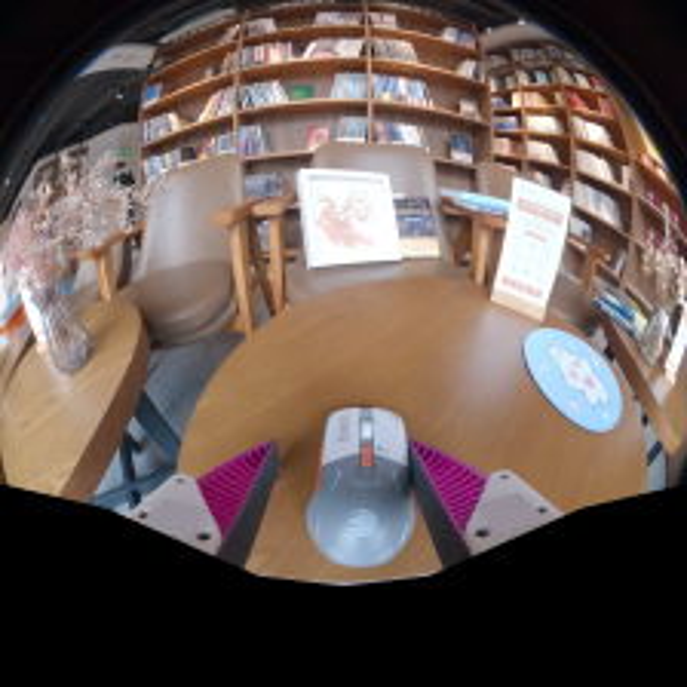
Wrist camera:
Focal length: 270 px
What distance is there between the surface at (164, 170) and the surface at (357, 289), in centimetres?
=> approximately 200.1 cm
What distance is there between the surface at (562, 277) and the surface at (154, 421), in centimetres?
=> approximately 143.9 cm
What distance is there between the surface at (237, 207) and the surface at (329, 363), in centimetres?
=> approximately 51.3 cm
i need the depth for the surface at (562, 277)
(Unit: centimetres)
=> approximately 81.6 cm
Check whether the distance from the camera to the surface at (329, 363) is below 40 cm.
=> yes
